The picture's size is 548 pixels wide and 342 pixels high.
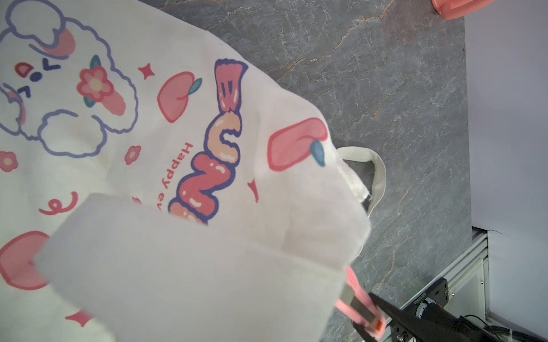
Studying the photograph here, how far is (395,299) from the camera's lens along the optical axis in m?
0.424

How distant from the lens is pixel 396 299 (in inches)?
16.74

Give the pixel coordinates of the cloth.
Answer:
[177,148]

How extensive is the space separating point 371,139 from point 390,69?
0.127 metres

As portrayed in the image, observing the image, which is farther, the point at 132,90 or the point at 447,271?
the point at 447,271

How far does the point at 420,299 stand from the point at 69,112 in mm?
685

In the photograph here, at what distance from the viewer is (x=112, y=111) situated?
199 mm

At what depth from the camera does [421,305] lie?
44.1 cm

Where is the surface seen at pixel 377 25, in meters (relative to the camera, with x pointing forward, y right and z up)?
(0.334, 0.177, 0.233)

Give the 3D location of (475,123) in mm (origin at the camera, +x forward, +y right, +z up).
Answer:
(473, 494, 105)

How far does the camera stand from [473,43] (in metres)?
0.435

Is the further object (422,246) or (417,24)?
(422,246)

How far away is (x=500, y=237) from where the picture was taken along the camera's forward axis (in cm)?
54.7

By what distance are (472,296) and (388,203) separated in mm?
496

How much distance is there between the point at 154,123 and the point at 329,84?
0.828 ft

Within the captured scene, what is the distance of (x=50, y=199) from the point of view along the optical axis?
0.598 ft

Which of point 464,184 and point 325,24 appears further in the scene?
point 464,184

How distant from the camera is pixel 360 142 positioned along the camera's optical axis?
1.125 ft
